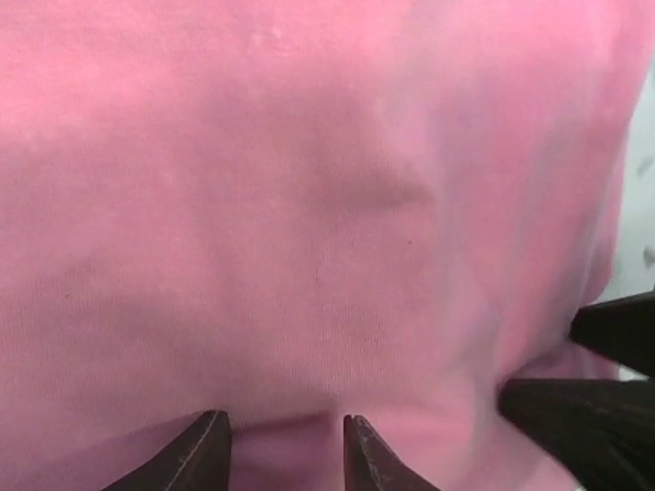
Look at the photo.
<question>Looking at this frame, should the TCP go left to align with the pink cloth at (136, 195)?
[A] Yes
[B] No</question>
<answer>[A]</answer>
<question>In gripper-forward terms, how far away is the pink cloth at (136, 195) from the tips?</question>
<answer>2.2 centimetres</answer>
